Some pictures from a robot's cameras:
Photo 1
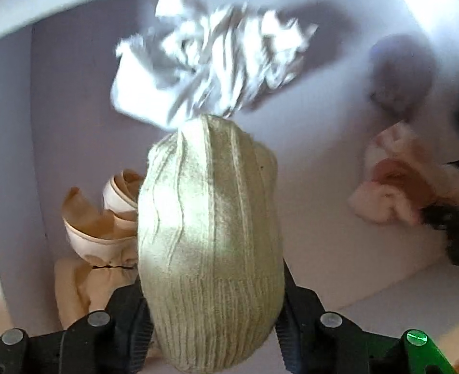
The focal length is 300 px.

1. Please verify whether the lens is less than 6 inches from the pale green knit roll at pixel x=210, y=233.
yes
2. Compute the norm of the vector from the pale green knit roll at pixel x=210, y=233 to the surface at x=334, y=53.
roughly 10.1 inches
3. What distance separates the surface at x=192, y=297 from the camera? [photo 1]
Looks like 3.0 inches.
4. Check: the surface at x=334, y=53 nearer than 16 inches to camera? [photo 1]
yes
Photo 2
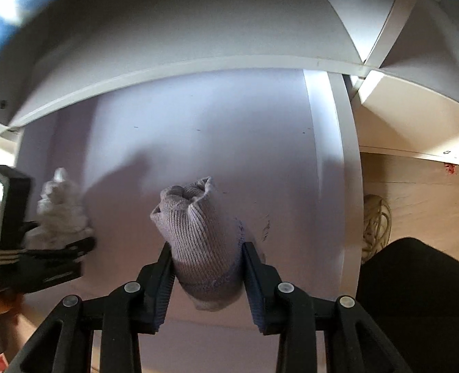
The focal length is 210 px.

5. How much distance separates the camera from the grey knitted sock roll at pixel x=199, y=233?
That's 3.5 inches.
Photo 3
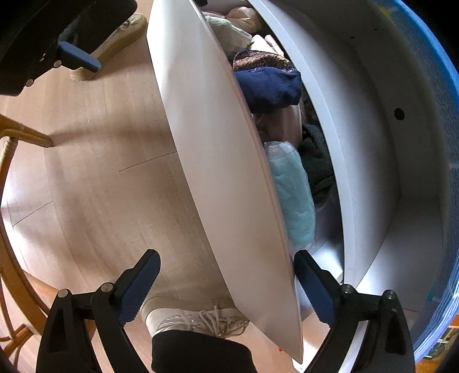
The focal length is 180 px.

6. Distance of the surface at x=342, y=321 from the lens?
Depth: 1.8 inches.
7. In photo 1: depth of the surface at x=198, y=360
The depth is 3.1 inches.
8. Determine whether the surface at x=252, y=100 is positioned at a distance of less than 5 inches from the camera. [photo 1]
no
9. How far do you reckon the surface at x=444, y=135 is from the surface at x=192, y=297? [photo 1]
My estimate is 13.5 inches.
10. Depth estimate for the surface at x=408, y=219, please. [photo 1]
It's 10.1 inches away.
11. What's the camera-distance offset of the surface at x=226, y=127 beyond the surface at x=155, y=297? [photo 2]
Looks like 6.3 inches.
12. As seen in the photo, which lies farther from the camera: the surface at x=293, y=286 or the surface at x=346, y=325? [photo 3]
The surface at x=293, y=286 is farther.
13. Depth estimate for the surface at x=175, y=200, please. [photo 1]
Maybe 3.4 inches.
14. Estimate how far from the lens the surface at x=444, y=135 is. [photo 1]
Roughly 10.9 inches from the viewpoint.
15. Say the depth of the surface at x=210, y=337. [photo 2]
It's roughly 7.8 inches from the lens.
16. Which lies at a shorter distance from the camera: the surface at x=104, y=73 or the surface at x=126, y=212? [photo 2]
Should be the surface at x=104, y=73.
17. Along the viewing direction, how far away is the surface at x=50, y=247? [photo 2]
The depth is 5.5 inches.
